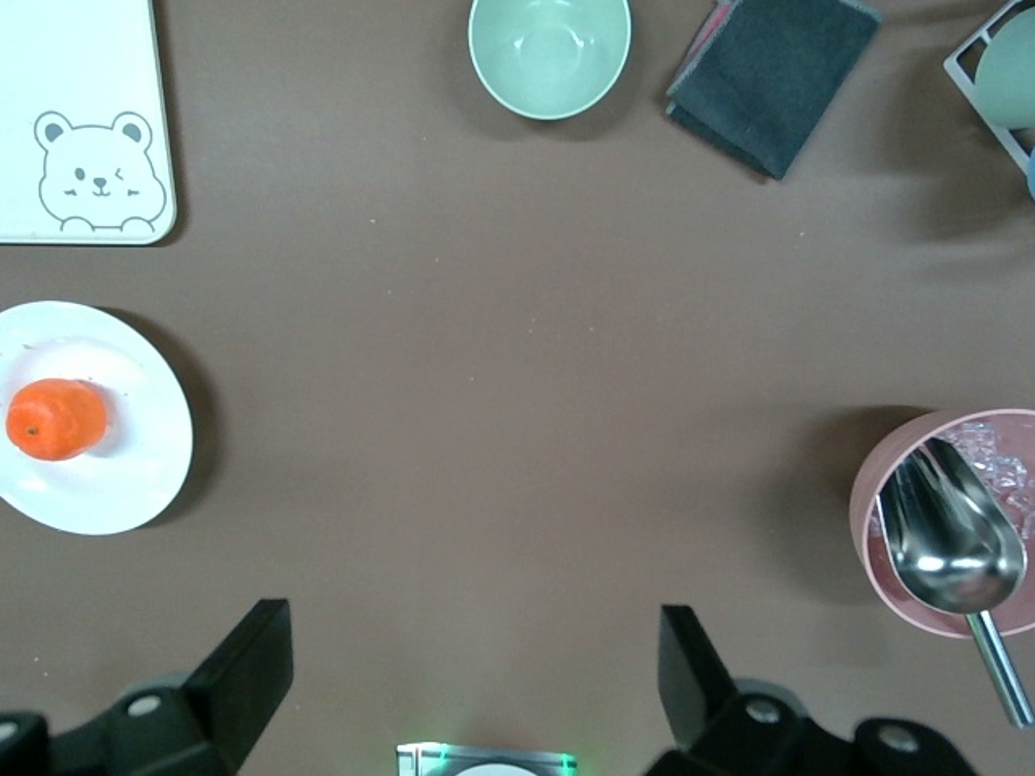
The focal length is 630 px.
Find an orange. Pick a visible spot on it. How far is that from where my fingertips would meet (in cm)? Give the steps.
Where the fingertips would meet: at (480, 618), depth ≈ 16.4 cm
Orange: at (55, 416), depth ≈ 54.6 cm
Ahead = object depth - fingertip depth = 54.6 - 16.4 = 38.2 cm
Right of the fingertips ≈ -40.0 cm
Down from the fingertips ≈ -3.7 cm
Total distance = √(ahead² + right² + down²) = √(38.2² + (-40.0)² + (-3.7)²) = 55.4 cm
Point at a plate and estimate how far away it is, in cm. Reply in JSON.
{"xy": [117, 485], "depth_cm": 60.9}
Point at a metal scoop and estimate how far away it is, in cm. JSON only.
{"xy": [954, 545], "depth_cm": 52.1}
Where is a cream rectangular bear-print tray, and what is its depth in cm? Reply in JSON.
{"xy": [84, 138], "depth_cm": 54.2}
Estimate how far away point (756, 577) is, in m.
0.61
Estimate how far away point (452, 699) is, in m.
0.66
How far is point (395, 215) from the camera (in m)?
0.55
